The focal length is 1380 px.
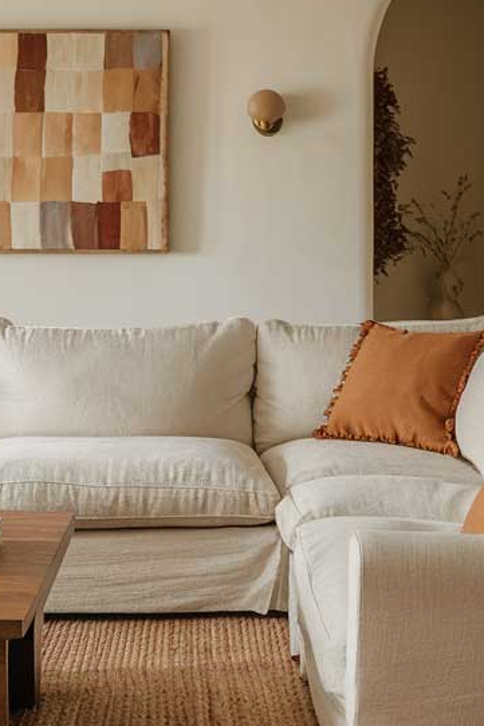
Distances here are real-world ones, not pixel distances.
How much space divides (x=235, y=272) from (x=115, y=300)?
0.50 m

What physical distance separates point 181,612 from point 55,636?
38 centimetres

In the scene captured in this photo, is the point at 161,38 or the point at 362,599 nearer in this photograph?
the point at 362,599

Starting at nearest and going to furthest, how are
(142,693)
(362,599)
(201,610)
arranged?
(362,599) < (142,693) < (201,610)

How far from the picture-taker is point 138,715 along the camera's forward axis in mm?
3227

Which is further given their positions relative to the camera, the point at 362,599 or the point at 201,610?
the point at 201,610

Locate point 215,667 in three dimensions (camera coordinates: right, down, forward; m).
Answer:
(-0.07, 0.78, 3.58)

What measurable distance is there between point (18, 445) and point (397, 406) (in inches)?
46.0

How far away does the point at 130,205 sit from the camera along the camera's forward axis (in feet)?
18.0

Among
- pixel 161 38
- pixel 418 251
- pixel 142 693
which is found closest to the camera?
pixel 142 693

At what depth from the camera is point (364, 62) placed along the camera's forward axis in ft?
18.1

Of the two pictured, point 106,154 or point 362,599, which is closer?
point 362,599

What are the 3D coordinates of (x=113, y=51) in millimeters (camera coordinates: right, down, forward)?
(-511, -1237, 5410)

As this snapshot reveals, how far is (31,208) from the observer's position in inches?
216

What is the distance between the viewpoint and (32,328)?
15.0ft

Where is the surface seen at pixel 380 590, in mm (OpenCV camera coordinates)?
(235, 386, 2388)

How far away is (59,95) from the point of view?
5428mm

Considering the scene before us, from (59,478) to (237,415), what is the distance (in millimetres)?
807

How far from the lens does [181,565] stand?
13.0 ft

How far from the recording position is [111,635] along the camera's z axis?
3858mm

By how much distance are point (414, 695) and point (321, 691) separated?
511mm

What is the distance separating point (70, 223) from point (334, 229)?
41.9 inches

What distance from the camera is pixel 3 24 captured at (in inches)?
214
